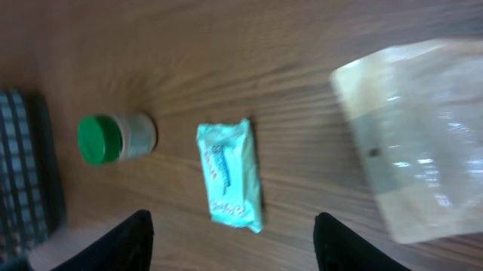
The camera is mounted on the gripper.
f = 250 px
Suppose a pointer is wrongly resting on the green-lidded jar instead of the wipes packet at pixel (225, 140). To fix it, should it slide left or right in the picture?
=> right
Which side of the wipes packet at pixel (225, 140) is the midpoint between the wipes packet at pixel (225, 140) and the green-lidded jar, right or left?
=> left
